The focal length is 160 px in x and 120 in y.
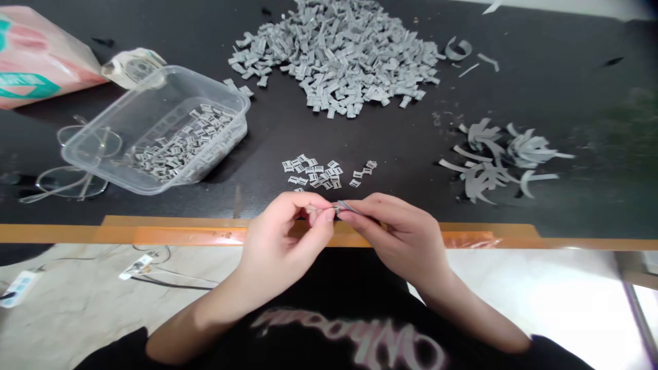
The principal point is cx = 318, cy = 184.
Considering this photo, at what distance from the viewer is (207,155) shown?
7.86 inches

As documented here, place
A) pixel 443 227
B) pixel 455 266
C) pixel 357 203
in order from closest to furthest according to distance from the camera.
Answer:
pixel 357 203, pixel 443 227, pixel 455 266

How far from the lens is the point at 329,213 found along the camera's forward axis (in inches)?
5.21

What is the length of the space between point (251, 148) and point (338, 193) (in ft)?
0.495

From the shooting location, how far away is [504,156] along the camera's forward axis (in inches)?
9.75

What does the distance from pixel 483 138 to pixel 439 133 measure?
0.220ft

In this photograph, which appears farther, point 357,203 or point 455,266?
point 455,266

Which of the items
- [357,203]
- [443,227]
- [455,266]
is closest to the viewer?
[357,203]

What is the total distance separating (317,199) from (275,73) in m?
0.288

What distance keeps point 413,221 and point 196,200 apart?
0.824ft

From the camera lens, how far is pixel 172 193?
0.698ft

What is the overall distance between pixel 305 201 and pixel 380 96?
0.849 ft

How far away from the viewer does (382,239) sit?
0.130m

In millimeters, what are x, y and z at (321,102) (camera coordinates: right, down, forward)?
(5, -165, 244)

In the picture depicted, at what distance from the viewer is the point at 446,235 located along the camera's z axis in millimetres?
227

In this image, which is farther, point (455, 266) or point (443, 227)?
point (455, 266)

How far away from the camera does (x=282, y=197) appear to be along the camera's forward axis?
125mm

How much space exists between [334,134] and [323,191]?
0.380 ft

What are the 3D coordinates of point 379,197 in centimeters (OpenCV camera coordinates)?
(5.8, 1.6, 15.2)

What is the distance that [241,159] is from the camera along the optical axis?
0.748 feet

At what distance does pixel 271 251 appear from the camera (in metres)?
0.113

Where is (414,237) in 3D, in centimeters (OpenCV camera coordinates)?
(7.3, 5.3, 12.2)
